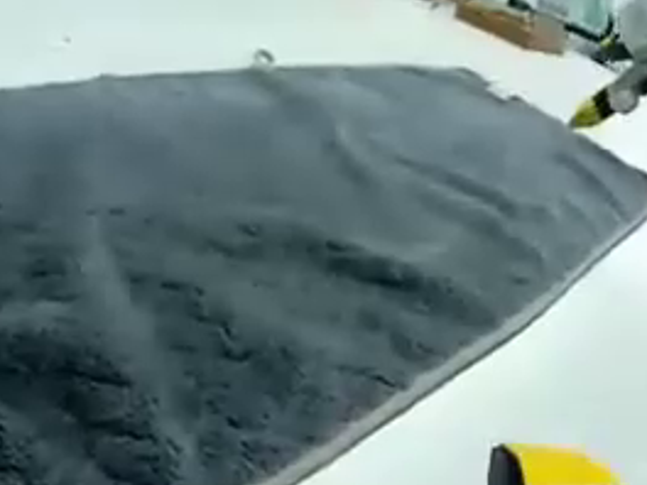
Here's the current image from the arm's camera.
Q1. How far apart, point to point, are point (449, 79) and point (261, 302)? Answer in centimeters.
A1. Approximately 51.5 centimetres.

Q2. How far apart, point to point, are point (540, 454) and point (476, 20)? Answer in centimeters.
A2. Approximately 146.8 centimetres.

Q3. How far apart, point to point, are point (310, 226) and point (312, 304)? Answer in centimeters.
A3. Approximately 6.0 centimetres.

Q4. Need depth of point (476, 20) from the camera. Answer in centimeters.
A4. Approximately 134.9 centimetres.

